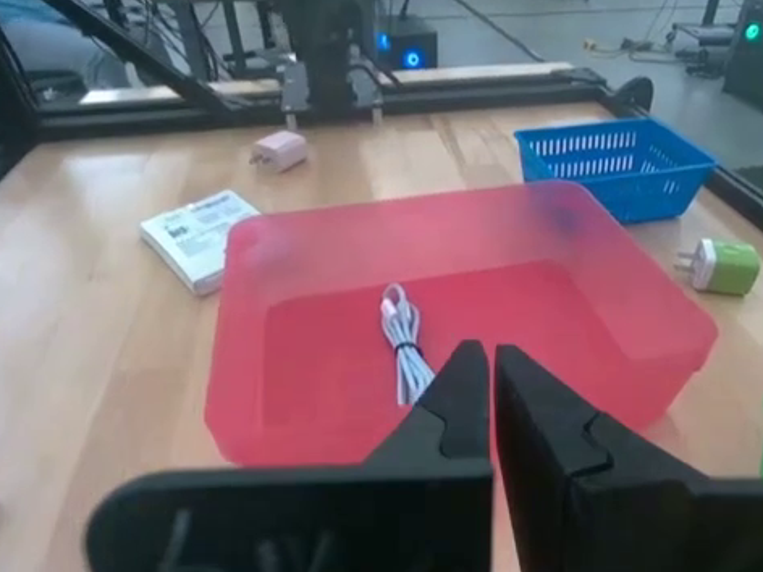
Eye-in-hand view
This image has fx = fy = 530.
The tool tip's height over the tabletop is 0.170 m.
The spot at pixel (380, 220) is 0.054 m above the tabletop.
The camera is 0.252 m above the tabletop.
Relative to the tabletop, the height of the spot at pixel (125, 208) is 0.000 m.
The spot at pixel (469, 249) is 0.021 m above the tabletop.
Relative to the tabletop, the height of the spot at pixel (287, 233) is 0.053 m.
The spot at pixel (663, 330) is 0.041 m above the tabletop.
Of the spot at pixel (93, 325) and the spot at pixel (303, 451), the spot at pixel (93, 325) is lower.
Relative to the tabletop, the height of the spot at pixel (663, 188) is 0.039 m.
